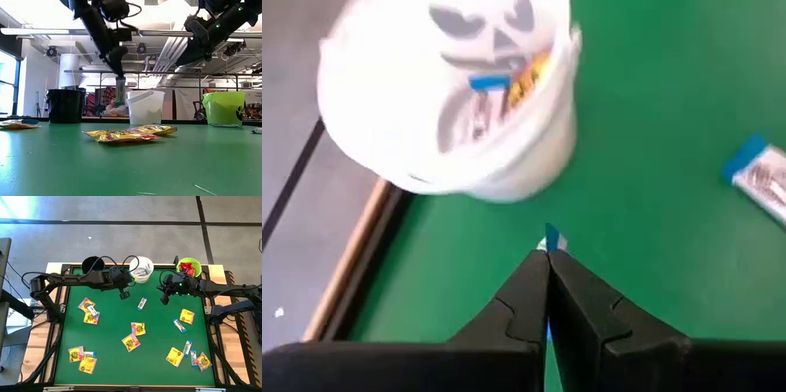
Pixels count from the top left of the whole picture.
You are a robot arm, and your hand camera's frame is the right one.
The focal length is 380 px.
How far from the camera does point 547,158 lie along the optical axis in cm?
22.9

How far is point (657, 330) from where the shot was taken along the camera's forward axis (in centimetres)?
6.2

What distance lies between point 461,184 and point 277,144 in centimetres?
192.5

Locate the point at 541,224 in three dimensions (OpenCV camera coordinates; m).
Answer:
(0.012, 0.020, 0.269)

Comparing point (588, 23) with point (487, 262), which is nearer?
point (487, 262)

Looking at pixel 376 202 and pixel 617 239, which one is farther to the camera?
pixel 376 202

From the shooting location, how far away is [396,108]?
0.837 feet

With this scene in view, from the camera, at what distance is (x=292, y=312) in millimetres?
1427

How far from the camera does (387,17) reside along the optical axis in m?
0.236

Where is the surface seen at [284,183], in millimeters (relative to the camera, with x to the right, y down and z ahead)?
(-1067, -55, 1643)

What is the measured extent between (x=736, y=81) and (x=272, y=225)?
1.837 m

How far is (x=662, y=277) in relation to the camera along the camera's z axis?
233mm

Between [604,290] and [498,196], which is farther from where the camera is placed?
[498,196]

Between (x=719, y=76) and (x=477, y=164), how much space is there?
183mm

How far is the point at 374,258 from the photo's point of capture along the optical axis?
296 mm

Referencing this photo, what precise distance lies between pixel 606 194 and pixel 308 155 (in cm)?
171.2

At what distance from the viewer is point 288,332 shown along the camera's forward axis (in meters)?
1.407

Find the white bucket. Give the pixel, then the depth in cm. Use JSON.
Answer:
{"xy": [449, 93], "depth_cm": 30.2}
